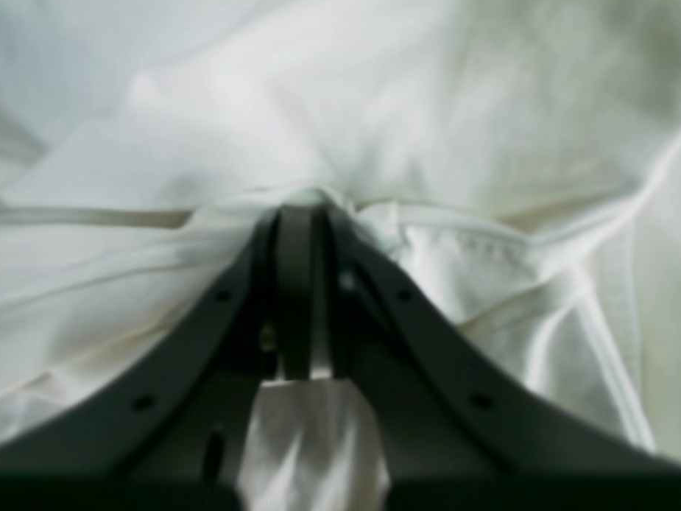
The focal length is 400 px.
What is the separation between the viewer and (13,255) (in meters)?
0.115

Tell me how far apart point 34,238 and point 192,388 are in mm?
90

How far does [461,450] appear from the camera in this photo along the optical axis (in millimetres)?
56

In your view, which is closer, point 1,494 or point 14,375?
point 1,494

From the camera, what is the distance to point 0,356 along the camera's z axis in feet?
0.362

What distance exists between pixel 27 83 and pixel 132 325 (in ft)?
0.262

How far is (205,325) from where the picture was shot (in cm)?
7.5

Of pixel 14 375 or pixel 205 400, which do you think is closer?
pixel 205 400

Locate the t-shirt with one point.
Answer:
(358, 104)

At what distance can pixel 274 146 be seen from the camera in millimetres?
120

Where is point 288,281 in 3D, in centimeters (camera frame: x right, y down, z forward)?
(-1.3, 0.6, 9.6)

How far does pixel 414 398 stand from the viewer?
0.069 metres

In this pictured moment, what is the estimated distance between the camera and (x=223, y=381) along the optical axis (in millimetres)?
73

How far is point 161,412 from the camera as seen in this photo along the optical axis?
5.5cm

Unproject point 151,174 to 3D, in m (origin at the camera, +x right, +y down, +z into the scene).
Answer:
(-0.056, -0.024, 0.117)

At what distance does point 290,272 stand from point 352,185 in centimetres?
3.8

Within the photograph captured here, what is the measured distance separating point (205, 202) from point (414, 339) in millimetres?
78

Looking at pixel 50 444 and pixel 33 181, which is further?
pixel 33 181
